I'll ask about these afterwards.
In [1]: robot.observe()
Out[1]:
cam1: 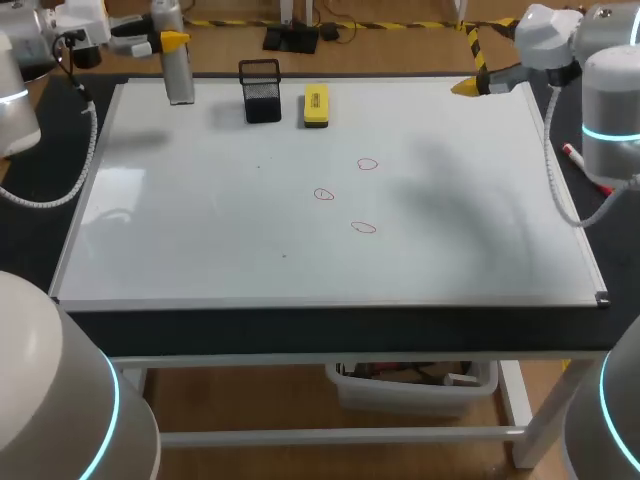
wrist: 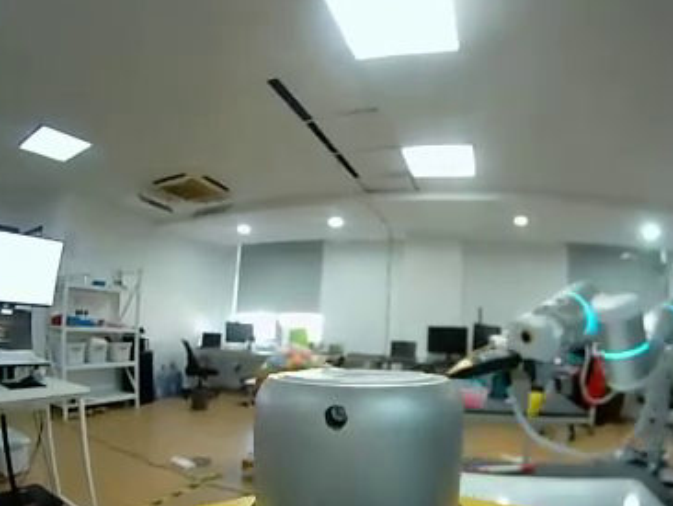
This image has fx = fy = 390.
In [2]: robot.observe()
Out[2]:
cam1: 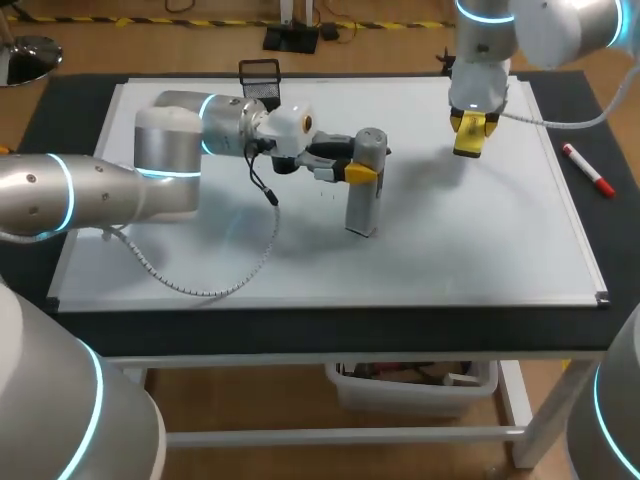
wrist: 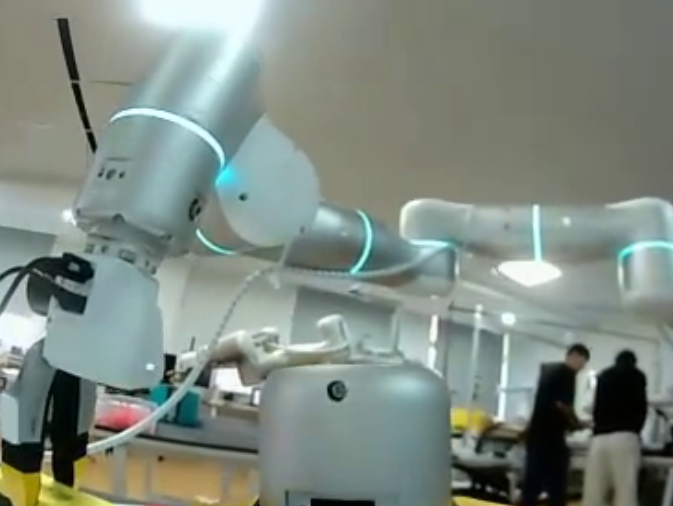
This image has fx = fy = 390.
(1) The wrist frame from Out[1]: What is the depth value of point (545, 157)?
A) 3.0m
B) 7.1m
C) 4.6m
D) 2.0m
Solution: A
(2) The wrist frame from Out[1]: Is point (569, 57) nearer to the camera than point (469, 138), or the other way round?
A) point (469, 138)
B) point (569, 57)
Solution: B
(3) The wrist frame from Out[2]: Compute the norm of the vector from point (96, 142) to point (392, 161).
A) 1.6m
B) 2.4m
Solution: B
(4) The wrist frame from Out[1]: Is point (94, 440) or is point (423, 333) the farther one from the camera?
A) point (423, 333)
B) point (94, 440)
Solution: A
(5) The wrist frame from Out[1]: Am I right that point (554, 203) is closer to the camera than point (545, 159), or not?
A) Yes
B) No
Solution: B
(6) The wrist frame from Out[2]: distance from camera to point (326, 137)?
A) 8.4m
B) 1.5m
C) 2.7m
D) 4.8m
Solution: C
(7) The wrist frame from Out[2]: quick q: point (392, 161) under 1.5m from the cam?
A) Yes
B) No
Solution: B
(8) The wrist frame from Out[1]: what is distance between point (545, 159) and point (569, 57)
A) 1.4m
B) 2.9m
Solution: A
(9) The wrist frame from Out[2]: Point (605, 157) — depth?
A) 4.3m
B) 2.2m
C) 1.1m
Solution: B
